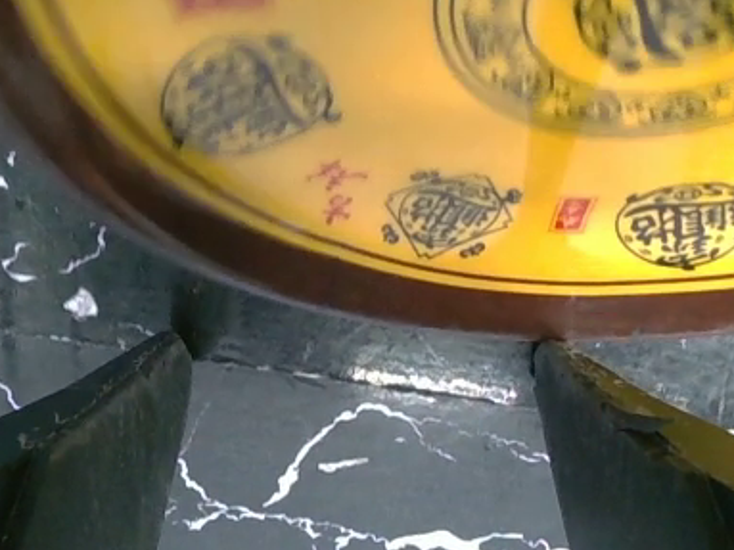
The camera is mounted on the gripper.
Calculate the distance from the surface at (480, 462) to the surface at (441, 284). Use a full sentence.
Taking depth into account, the surface at (480, 462) and the surface at (441, 284) are 5.2 cm apart.
In this picture, how far from the camera is the surface at (441, 284)? Use a full sentence.
The surface at (441, 284) is at a depth of 13.5 cm.
Does the surface at (259, 10) fall at a range of less than 5 cm from the camera?
No.
If I'm looking through this camera, how far away is the surface at (480, 462)? Use a full sentence.
From the viewpoint of this photo, the surface at (480, 462) is 16.6 cm away.
